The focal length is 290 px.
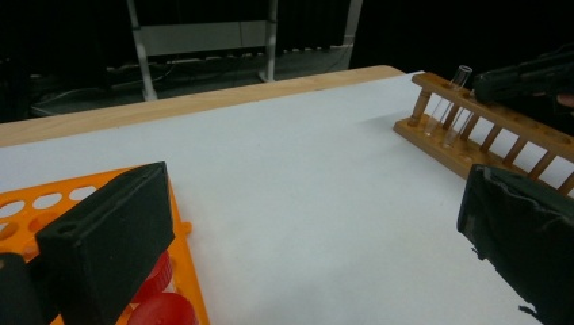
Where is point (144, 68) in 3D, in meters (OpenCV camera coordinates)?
(-0.754, -0.500, 1.543)

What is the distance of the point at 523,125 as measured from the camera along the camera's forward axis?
297 mm

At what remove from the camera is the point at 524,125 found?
0.974 feet

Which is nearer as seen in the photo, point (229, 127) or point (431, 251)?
point (431, 251)

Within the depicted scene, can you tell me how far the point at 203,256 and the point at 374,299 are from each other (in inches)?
5.58

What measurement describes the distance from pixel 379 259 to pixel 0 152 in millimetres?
412

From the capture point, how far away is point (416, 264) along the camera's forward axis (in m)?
0.257

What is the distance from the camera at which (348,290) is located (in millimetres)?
233

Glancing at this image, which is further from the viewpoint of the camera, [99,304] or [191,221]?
[191,221]

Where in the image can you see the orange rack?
[41,202]

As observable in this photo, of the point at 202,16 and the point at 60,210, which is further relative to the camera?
the point at 202,16

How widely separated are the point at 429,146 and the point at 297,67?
198.8 cm

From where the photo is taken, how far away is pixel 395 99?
517 mm

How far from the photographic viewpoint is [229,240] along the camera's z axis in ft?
0.854

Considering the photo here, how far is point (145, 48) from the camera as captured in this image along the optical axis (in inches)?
60.68

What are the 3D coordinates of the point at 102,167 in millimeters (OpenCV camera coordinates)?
(-201, 4, 318)

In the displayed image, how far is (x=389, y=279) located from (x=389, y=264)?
0.015m

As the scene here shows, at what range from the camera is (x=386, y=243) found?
0.896 feet
